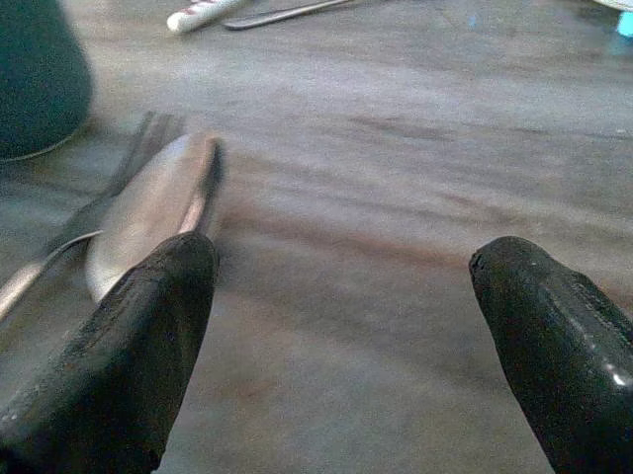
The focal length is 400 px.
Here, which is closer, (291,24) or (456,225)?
(456,225)

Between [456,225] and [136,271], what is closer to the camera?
[136,271]

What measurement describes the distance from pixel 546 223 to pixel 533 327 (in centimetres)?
8.0

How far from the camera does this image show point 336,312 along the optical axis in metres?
0.120

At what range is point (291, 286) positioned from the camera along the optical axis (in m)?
0.126

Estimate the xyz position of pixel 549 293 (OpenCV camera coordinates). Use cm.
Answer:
(4.1, 1.1, 7.0)

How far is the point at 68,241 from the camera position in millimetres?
141

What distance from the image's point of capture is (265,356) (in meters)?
0.111

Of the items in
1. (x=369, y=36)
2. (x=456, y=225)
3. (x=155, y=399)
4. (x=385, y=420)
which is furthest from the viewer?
(x=369, y=36)

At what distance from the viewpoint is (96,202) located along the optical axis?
15.6cm

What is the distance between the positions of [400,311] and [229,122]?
0.404 ft

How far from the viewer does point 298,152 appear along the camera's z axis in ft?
0.563

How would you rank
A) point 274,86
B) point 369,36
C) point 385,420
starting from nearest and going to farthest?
1. point 385,420
2. point 274,86
3. point 369,36

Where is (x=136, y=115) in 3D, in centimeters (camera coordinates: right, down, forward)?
(-9.0, -5.9, 19.9)

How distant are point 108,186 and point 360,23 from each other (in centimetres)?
18.7

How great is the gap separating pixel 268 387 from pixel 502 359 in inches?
2.31

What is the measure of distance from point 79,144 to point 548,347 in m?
0.198

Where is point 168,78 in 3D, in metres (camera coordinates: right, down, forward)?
(-0.083, -0.087, 0.222)

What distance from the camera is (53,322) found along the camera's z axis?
0.405 feet

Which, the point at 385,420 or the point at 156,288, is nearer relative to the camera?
the point at 156,288

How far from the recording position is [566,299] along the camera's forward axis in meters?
0.067

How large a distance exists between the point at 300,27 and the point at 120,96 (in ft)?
0.398

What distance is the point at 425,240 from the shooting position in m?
0.136
